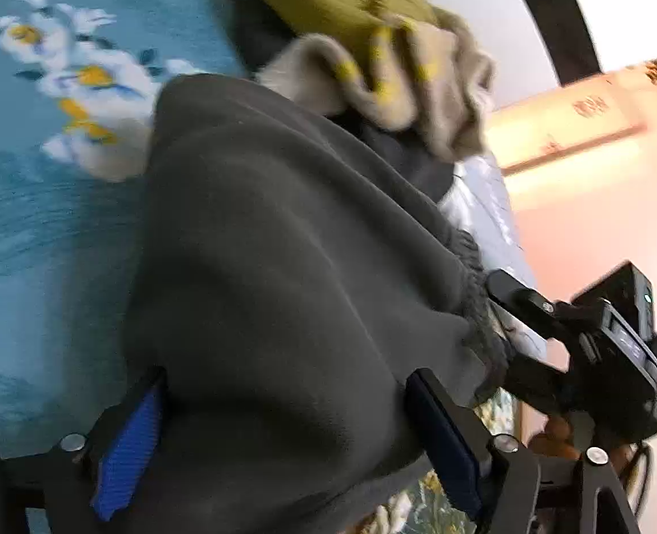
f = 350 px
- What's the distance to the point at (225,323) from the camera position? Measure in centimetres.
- Approx. 9.6 centimetres
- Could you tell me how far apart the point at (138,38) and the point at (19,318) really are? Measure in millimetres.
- Approx. 222 millimetres
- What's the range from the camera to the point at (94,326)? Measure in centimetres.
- Approx. 14.3 centimetres
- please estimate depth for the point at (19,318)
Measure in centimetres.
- Approx. 11.3 centimetres
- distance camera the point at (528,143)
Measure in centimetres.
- Approx. 214.2 centimetres
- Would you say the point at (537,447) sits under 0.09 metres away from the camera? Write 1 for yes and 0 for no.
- 0
